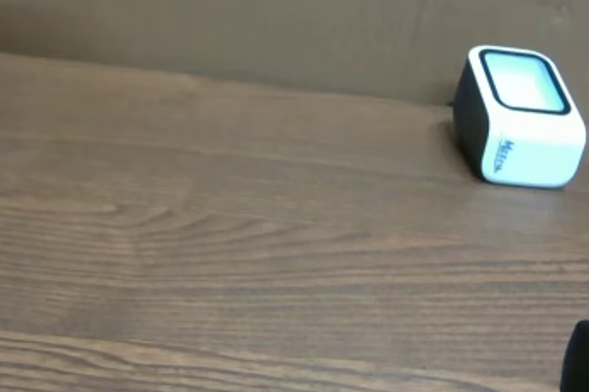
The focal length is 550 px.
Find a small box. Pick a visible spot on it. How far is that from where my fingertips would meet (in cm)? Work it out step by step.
Where the fingertips would meet: pixel (261, 352), depth ≈ 9.5 cm
Small box: pixel (521, 131), depth ≈ 46.7 cm
Forward = object depth - fingertip depth = 46.7 - 9.5 = 37.2 cm
Right of the fingertips ≈ 21.8 cm
Down from the fingertips ≈ -5.6 cm
Straight-line distance = sqrt(forward^2 + right^2 + down^2) = sqrt(37.2^2 + 21.8^2 + (-5.6)^2) = 43.5 cm
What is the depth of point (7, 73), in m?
0.561
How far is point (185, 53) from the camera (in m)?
0.621
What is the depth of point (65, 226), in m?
0.371
